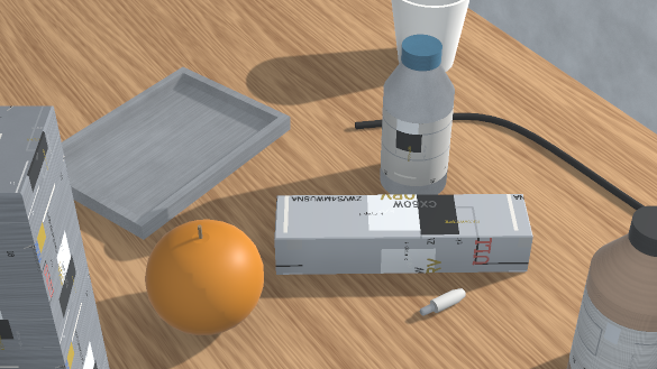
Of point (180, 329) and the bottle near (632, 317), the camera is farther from point (180, 329).
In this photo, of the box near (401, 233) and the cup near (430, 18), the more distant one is the cup.
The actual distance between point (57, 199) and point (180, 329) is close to 17.1cm.
